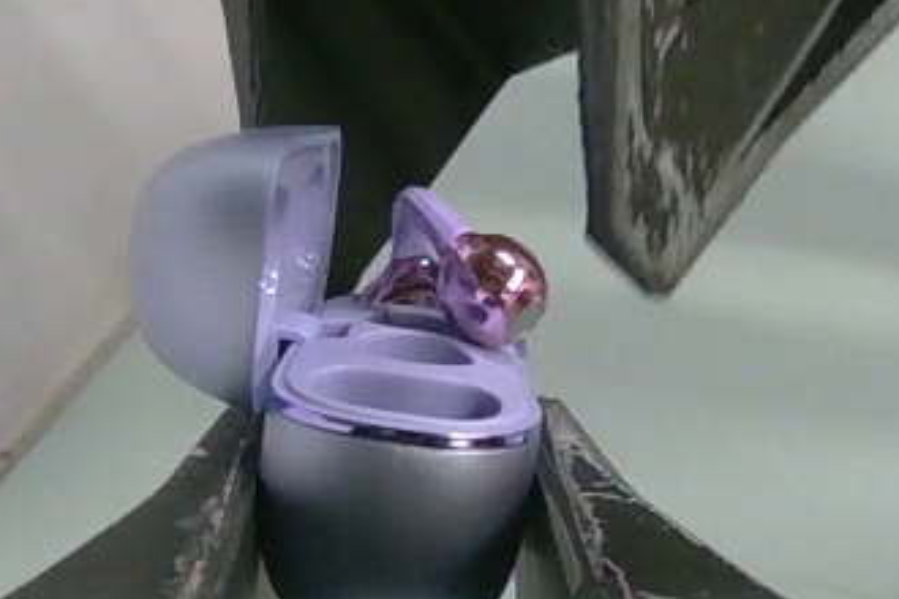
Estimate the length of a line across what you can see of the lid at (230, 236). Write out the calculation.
Actual size ≈ 2.9 cm
Edge pixels: (211, 394), (244, 132)
Size in pixels = √((244 - 211)² + (394 - 132)²) = 264 px
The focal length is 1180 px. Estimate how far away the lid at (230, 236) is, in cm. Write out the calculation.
Depth = focal length × actual size / size in pixels = 1180 × 2.9 / 264 = 13.0 cm
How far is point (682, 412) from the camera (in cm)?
57.6
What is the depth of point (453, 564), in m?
0.114
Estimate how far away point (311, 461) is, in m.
0.114
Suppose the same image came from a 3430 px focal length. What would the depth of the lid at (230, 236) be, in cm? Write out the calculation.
Depth = focal length × actual size / size in pixels = 3430 × 2.9 / 264 = 37.7 cm
